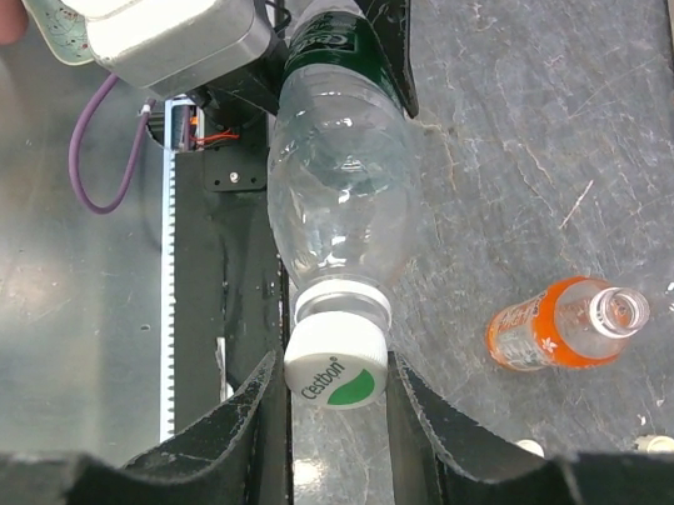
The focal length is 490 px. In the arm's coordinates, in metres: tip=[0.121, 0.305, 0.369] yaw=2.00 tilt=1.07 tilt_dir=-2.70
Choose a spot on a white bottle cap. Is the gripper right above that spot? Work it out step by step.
White bottle cap: pixel (335, 360)
Going straight down, the gripper lands at: (338, 364)
Gap right in the picture ≈ 0.000 m
Gap up in the picture ≈ 0.000 m
Picture right, in the arm's axes = (cos(yaw), sin(yaw)) = (cos(2.00), sin(2.00)) = (-0.416, 0.909)
Picture up, in the arm's axes = (-sin(yaw), cos(yaw)) = (-0.909, -0.416)
Move = gap right * picture right + gap up * picture up = 0.000 * (-0.416, 0.909) + 0.000 * (-0.909, -0.416) = (0.000, 0.000) m
Target = tip + move = (0.121, 0.305) + (0.000, 0.000) = (0.121, 0.305) m
Length of the move = sqrt(0.000^2 + 0.000^2) = 0.000 m
Lined up (within 0.02 m)? 0.000 < 0.02, so yes
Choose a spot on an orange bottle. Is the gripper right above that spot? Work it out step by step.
Orange bottle: pixel (579, 323)
Going straight down, the gripper lands at: (338, 364)
Gap right in the picture ≈ 0.148 m
Gap up in the picture ≈ 0.035 m
Picture right, in the arm's axes = (cos(yaw), sin(yaw)) = (cos(2.00), sin(2.00)) = (-0.416, 0.909)
Picture up, in the arm's axes = (-sin(yaw), cos(yaw)) = (-0.909, -0.416)
Move = gap right * picture right + gap up * picture up = 0.148 * (-0.416, 0.909) + 0.035 * (-0.909, -0.416) = (-0.093, 0.120) m
Target = tip + move = (0.121, 0.305) + (-0.093, 0.120) = (0.028, 0.425) m
Length of the move = sqrt((-0.093)^2 + 0.120^2) = 0.152 m
Lined up (within 0.02 m)? 0.152 >= 0.02, so no
